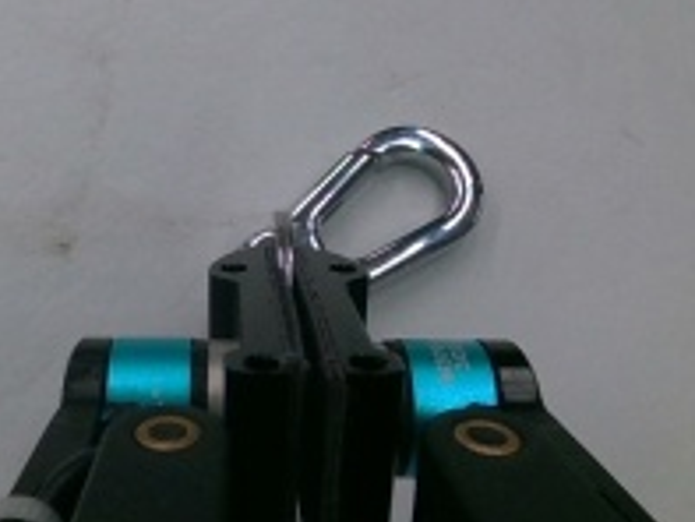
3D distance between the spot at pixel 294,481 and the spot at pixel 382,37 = 3.7 in.
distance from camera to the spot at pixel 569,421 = 5.1 in.
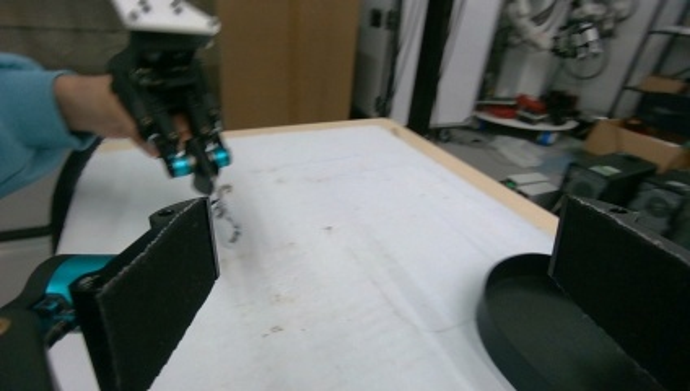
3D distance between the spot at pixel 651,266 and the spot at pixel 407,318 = 9.9 in.
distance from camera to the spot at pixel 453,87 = 96.4 in.
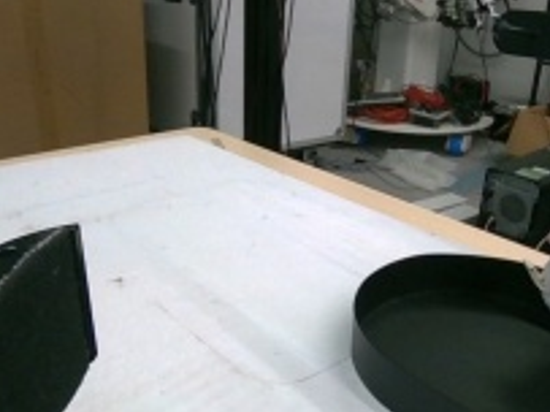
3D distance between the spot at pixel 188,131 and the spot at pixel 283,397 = 24.2 in.
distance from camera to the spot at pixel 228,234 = 19.6 in.
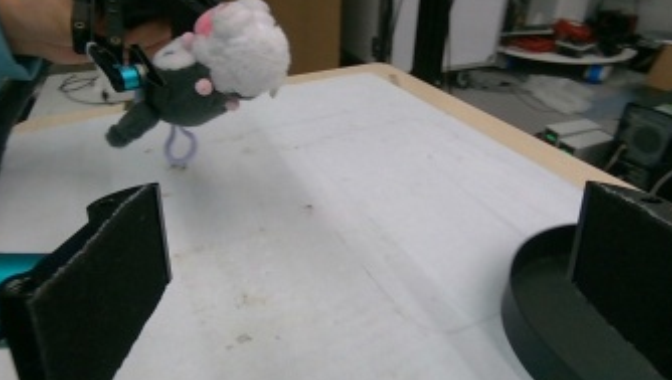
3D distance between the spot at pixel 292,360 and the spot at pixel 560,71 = 116.7 in.
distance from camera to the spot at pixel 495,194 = 16.3 in.
